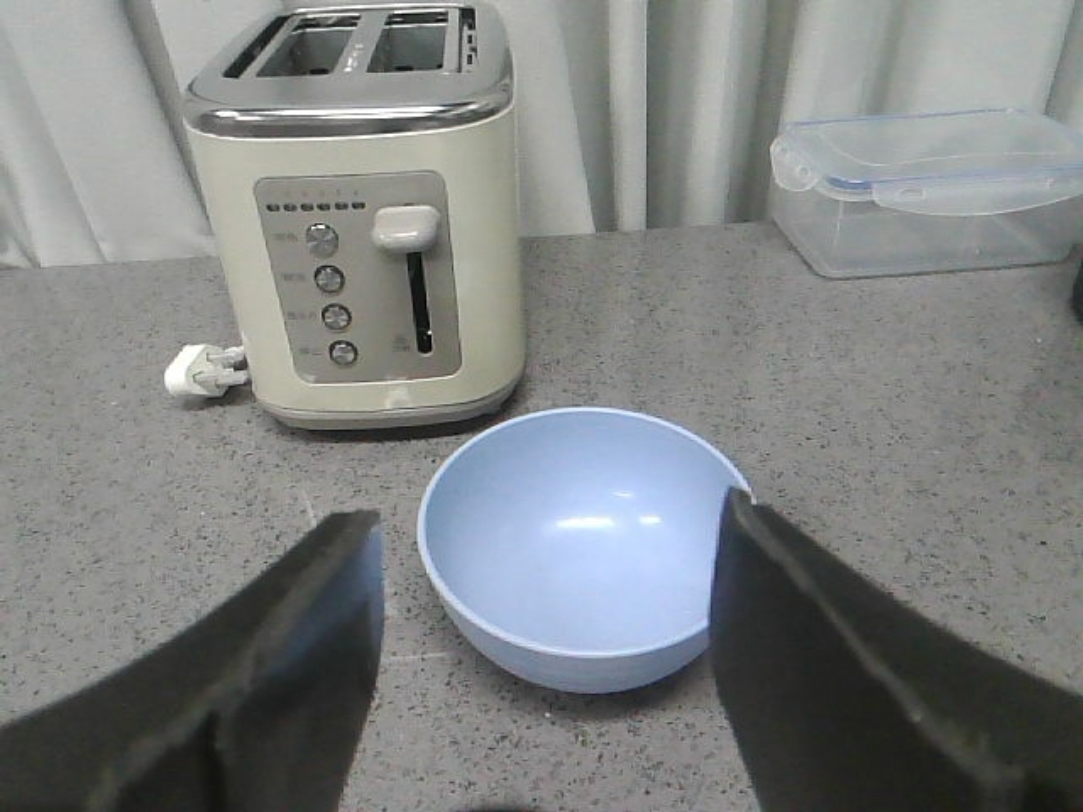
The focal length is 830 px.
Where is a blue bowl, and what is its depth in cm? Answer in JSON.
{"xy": [569, 523], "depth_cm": 38.3}
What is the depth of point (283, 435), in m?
0.460
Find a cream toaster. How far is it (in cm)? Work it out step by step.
Pixel: (351, 127)
Endpoints: (212, 223), (516, 209)
Size in pixels = √((516 − 212)² + (223 − 209)²) = 304 px
Real size ≈ 14.0 cm
Distance = focal length × real size ÷ size in pixels = 830 × 14.0 ÷ 304 = 38.2 cm
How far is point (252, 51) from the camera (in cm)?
44.8
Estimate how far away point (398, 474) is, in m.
0.430
